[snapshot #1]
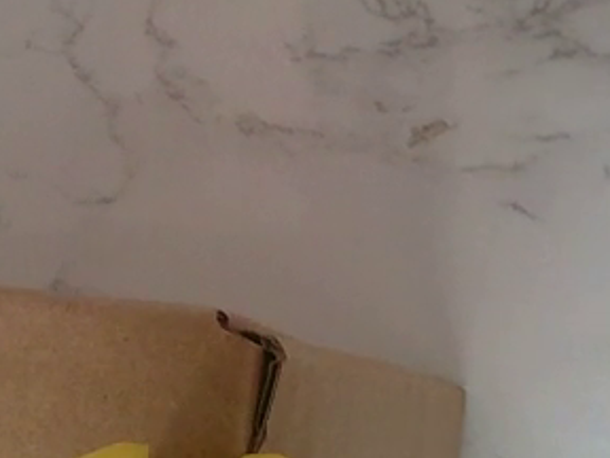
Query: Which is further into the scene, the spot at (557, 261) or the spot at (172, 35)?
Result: The spot at (172, 35).
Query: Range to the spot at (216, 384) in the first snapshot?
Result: 9.5 cm.
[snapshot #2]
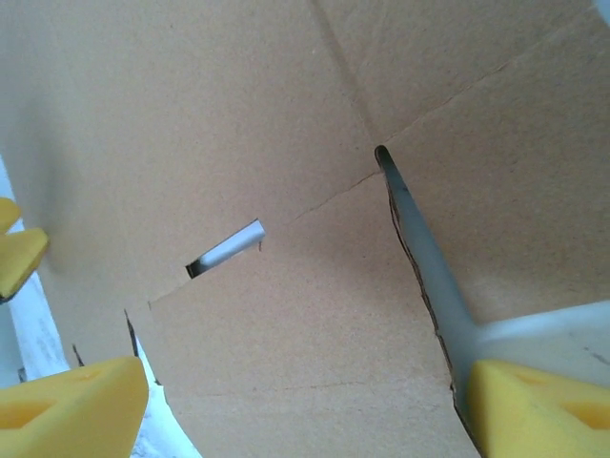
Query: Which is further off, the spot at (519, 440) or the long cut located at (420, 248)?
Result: The long cut located at (420, 248).
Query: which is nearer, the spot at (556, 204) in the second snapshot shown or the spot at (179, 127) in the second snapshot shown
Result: The spot at (556, 204) in the second snapshot shown.
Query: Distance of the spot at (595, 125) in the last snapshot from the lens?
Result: 6.8 cm.
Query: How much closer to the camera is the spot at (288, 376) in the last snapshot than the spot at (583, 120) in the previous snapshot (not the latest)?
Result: 9.2 cm.
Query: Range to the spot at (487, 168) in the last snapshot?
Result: 8.2 cm.
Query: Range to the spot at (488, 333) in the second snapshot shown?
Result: 8.9 cm.
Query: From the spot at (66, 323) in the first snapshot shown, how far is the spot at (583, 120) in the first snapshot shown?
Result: 17.1 cm.
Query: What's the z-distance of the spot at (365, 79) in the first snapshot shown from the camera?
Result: 25.8 cm.
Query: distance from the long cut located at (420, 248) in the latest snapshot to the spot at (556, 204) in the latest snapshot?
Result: 3.2 cm.
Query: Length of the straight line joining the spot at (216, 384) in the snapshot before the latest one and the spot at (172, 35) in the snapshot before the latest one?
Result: 20.9 cm.
